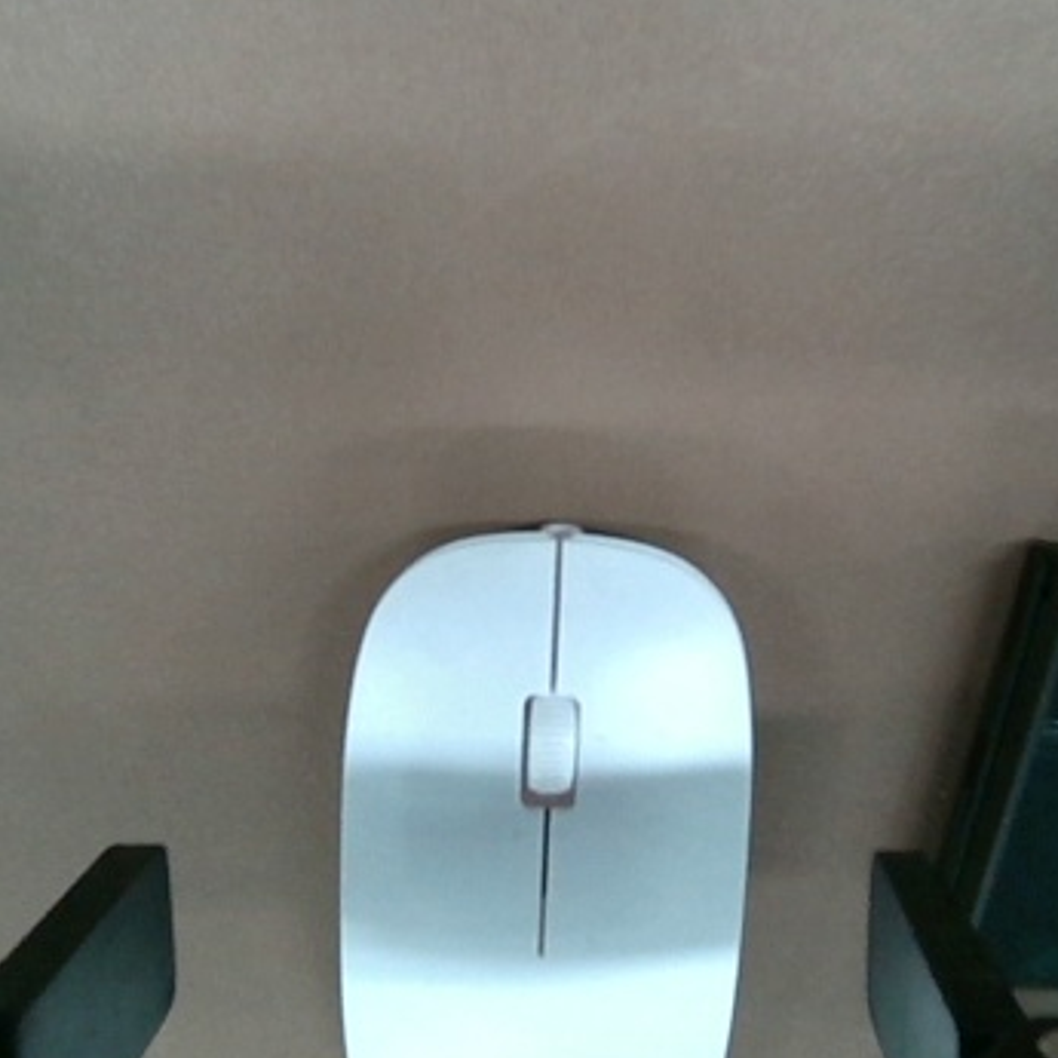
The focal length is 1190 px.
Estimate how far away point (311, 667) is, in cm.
17.7
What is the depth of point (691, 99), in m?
0.153
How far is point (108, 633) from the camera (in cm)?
17.4
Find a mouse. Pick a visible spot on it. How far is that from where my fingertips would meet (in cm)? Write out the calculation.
Where the fingertips would meet: at (520, 919), depth ~ 16.4 cm
Mouse: at (547, 749), depth ~ 15.5 cm
Ahead = object depth - fingertip depth = 15.5 - 16.4 = -0.9 cm
Right of the fingertips ~ 0.4 cm
Down from the fingertips ~ -2.6 cm
Straight-line distance = sqrt(ahead**2 + right**2 + down**2) = sqrt((-0.9)**2 + 0.4**2 + (-2.6)**2) = 2.8 cm
